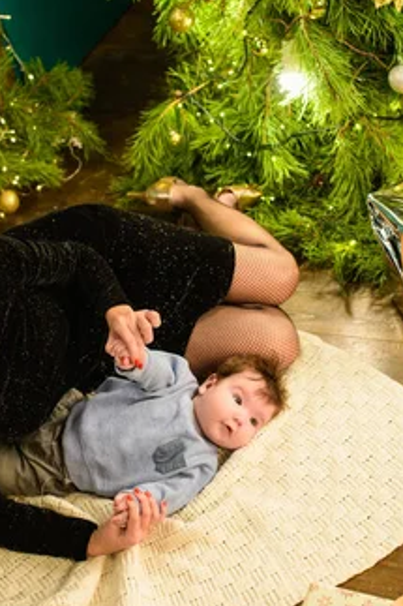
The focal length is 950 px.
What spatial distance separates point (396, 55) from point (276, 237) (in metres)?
0.55

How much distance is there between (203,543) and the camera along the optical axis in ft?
6.03

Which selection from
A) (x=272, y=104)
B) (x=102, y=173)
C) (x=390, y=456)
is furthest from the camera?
(x=102, y=173)

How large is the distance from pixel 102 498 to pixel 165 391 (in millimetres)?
260

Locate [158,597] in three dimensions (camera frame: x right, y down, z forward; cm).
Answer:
(-8, 54, 176)

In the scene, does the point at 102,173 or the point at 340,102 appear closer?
the point at 340,102

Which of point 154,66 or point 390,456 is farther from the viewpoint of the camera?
point 154,66

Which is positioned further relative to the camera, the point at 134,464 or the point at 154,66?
the point at 154,66

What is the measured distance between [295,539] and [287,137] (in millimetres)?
1053

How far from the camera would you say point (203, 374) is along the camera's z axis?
215cm

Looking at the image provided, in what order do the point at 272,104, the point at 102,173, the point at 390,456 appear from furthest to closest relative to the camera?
the point at 102,173
the point at 272,104
the point at 390,456

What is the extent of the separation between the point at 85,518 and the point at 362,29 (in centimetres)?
121

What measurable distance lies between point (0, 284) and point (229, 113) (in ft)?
2.90

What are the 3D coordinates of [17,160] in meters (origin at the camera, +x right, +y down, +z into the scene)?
(-0.58, -0.45, 2.96)

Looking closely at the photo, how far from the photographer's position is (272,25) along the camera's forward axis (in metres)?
2.23

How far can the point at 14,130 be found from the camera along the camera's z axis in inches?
121

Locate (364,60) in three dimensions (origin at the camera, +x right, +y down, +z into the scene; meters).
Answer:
(0.38, -0.56, 2.20)

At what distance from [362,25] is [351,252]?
54cm

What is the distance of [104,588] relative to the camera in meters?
1.81

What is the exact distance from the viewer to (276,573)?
1746 millimetres

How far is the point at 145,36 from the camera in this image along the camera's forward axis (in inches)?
148

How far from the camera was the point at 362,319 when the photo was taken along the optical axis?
2.23 metres

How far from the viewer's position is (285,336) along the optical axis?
83.9 inches
